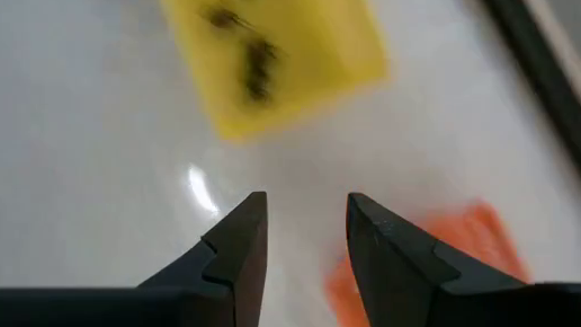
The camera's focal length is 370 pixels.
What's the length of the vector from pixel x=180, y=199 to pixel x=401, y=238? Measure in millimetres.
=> 223 millimetres
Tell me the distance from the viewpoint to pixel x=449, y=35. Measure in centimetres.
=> 27.7 centimetres
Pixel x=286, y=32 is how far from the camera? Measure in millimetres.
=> 268 millimetres
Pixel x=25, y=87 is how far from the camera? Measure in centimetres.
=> 26.9 centimetres
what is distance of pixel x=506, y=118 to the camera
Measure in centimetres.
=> 28.0 centimetres
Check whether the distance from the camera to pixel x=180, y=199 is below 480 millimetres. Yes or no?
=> yes
